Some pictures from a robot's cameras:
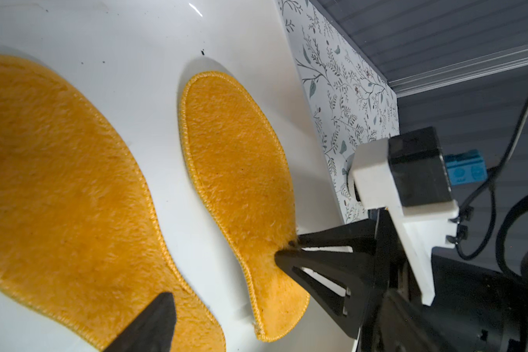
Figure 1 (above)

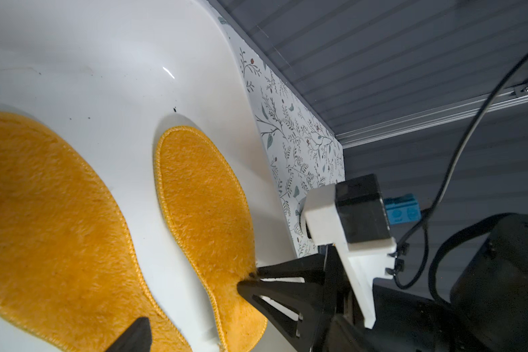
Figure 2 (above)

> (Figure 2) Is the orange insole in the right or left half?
left
